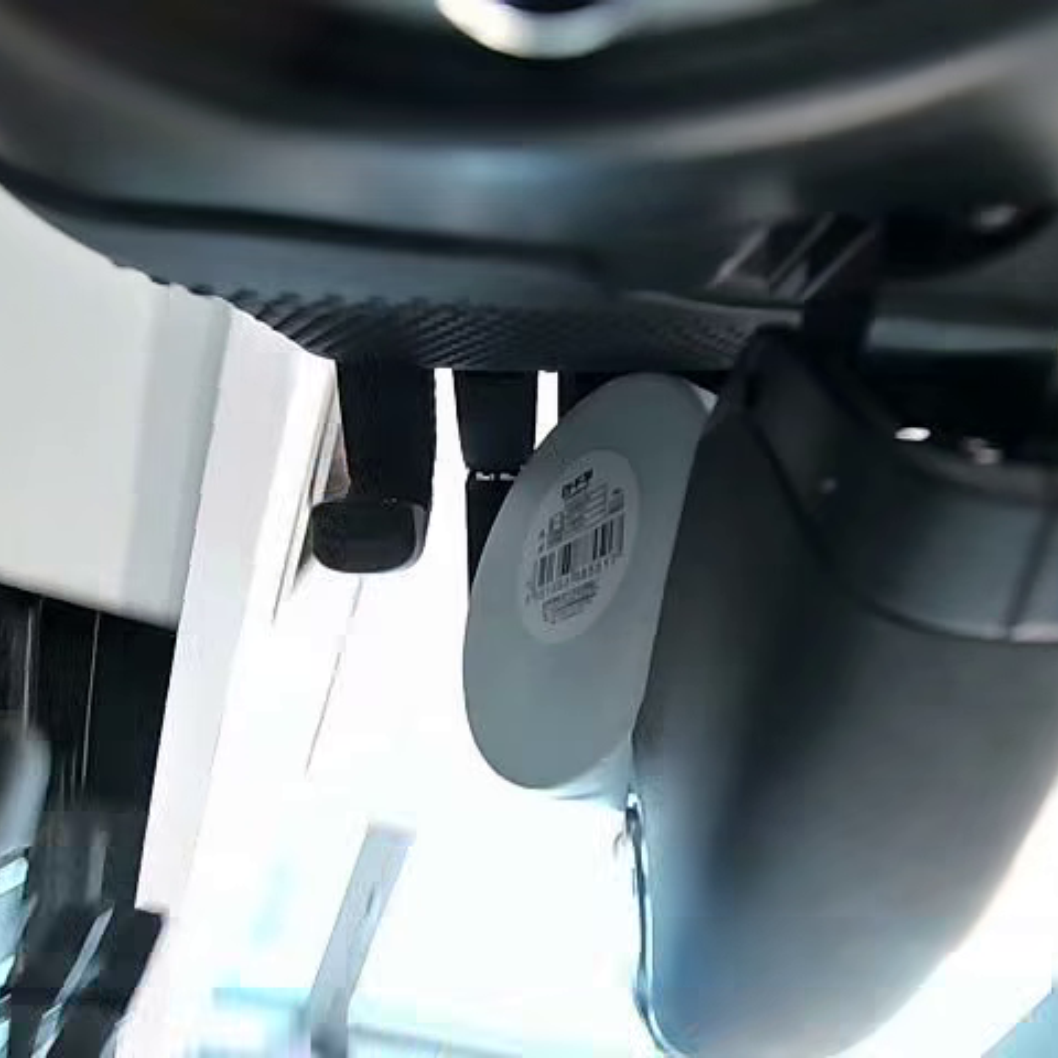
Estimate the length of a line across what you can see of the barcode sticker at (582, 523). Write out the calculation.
Real size: about 3.0 cm
Endpoints: (553, 642), (601, 452)
Size in pixels = sqrt((601 - 553)^2 + (642 - 452)^2) = 196 px
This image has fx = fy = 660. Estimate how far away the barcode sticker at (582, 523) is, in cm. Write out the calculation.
Distance from the camera = focal length * real size / size in pixels = 660 * 3.0 / 196 = 10.1 cm
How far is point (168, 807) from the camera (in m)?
0.517
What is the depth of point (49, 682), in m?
0.508
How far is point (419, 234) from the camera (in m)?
0.048
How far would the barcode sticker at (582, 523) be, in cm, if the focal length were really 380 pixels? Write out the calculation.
Distance from the camera = focal length * real size / size in pixels = 380 * 3.0 / 196 = 5.8 cm
